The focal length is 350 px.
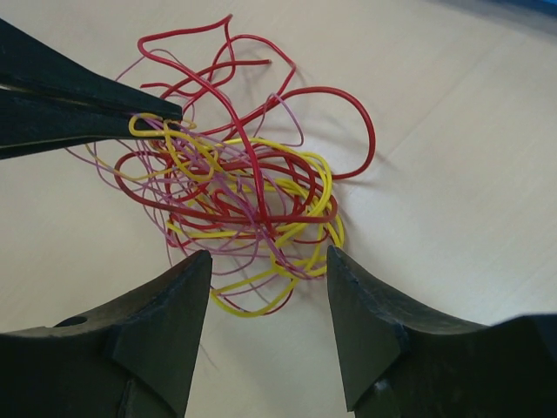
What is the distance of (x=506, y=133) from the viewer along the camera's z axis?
0.197m

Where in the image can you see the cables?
(236, 192)

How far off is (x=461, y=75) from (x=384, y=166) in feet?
0.240

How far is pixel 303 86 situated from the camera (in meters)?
0.248

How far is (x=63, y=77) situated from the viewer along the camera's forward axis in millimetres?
106

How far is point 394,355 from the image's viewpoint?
6.2 centimetres

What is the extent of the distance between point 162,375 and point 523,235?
193 mm

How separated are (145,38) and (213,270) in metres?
0.218

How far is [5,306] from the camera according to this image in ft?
1.026

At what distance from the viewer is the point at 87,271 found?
28.7 centimetres

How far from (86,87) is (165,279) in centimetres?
6.8

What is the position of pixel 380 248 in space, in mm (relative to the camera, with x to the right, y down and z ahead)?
(61, 23, 210)

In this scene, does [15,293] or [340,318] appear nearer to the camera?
[340,318]

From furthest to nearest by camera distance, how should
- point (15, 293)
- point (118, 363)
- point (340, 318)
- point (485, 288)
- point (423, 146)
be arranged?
point (15, 293) → point (423, 146) → point (485, 288) → point (340, 318) → point (118, 363)

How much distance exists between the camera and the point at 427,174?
0.683 feet

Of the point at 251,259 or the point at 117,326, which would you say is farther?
the point at 251,259

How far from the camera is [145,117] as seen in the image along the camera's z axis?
13.2cm

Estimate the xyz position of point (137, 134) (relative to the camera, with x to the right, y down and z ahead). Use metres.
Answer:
(-0.054, -0.029, 0.130)
